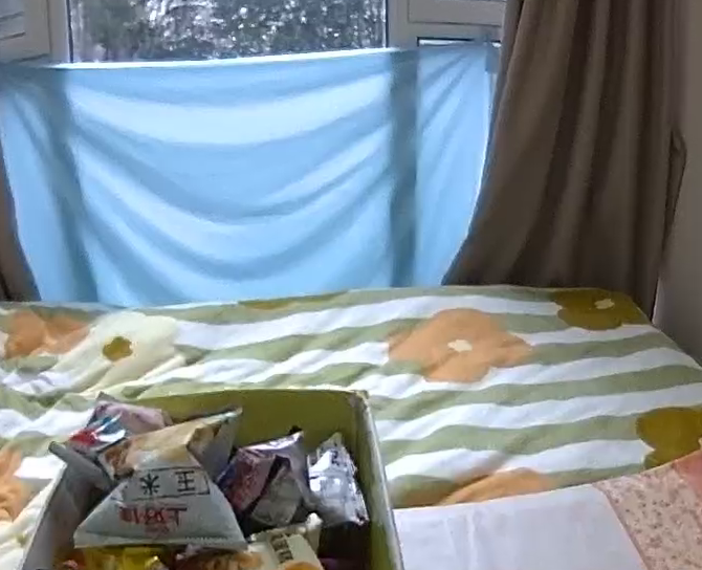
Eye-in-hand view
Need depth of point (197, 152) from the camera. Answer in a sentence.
It's about 169.9 centimeters away.
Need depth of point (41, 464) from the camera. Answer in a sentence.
It's about 103.7 centimeters away.
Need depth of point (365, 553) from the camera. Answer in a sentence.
It's about 48.8 centimeters away.
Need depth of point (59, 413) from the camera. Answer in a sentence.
It's about 119.7 centimeters away.
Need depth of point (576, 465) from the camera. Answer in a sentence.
It's about 100.0 centimeters away.
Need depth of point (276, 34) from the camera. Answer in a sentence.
It's about 172.2 centimeters away.
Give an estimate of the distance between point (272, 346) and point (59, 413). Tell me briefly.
49.1 centimeters or so.
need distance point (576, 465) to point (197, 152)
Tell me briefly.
124.6 centimeters or so.
